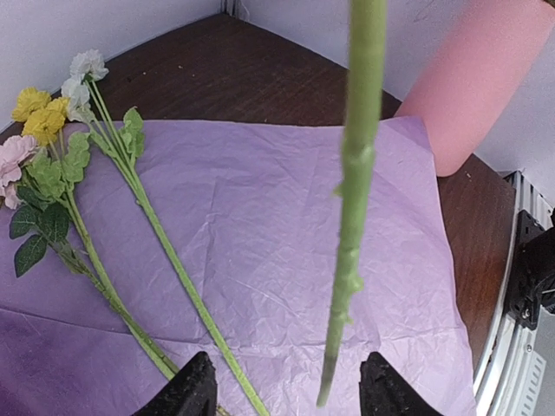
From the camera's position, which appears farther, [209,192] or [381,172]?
[381,172]

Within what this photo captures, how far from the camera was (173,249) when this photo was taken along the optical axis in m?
0.259

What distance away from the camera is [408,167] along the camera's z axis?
338 mm

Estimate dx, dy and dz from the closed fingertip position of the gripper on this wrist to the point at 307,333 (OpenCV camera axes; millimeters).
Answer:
(18, 50, 148)

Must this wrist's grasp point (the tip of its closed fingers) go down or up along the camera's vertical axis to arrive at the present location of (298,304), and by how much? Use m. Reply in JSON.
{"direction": "down", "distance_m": 0.027}

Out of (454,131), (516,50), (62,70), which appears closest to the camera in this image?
(516,50)

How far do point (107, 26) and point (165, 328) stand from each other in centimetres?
50.0

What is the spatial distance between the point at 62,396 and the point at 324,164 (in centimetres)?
36.8

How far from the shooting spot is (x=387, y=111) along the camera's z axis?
0.429 metres

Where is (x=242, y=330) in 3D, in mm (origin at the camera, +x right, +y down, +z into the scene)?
(-37, 98, 234)

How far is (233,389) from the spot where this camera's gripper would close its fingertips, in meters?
0.152

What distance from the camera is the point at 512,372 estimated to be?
24.4 centimetres

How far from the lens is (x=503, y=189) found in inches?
15.69

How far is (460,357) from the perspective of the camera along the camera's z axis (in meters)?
0.236

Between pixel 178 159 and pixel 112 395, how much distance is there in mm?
251

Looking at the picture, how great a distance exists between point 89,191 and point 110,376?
19.7 cm

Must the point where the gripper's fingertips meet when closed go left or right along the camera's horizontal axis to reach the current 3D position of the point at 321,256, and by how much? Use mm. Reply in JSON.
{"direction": "right", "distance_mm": 34}

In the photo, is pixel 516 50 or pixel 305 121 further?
pixel 305 121

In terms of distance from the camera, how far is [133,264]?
24.7cm

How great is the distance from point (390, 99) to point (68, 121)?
506 mm

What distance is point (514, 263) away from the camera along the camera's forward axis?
0.318 meters

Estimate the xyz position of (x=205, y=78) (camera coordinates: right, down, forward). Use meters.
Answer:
(-0.122, -0.208, 0.399)

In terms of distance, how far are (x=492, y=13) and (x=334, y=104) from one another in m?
0.261

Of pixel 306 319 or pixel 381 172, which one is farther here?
pixel 381 172

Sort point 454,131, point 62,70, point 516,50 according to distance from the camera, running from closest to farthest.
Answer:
point 516,50 → point 454,131 → point 62,70

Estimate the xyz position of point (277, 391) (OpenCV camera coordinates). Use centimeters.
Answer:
(-0.7, 14.5, 21.2)

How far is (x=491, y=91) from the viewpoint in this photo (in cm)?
24.4
